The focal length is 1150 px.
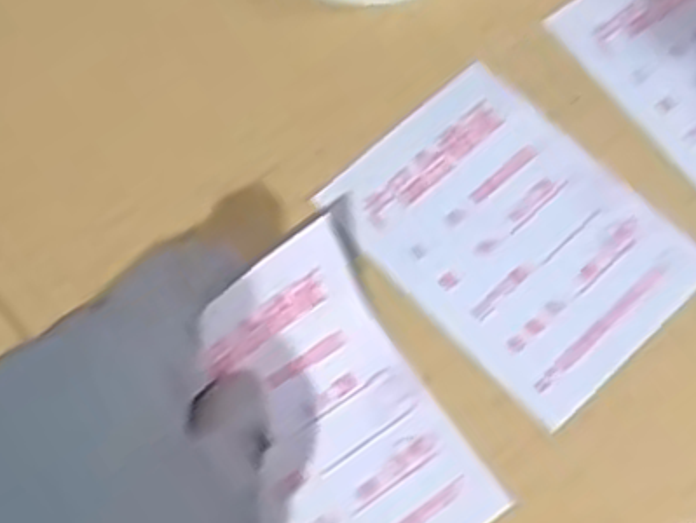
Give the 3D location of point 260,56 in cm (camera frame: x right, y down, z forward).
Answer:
(-3.0, -7.1, 39.7)

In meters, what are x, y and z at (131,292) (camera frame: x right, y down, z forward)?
(-0.052, 0.007, 0.279)

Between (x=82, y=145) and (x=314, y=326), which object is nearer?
(x=314, y=326)

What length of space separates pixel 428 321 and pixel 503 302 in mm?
24

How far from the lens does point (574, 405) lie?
0.342 metres

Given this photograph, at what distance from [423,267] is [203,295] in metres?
0.089

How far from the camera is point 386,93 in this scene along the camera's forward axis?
0.394 m

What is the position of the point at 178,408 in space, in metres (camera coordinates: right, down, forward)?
(-0.039, 0.034, 0.266)

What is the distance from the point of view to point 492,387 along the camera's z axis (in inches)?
13.56

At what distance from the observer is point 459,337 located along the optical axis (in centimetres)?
35.0

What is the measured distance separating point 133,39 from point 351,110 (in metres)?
0.080

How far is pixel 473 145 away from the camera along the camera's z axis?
0.371 meters

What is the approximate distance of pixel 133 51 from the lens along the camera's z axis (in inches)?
15.65

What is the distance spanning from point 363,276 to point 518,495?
3.18 inches

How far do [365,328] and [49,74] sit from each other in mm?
146

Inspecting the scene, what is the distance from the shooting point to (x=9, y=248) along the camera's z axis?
0.367m

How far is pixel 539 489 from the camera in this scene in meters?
0.333

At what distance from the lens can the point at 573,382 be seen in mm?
344

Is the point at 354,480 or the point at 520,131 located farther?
the point at 520,131
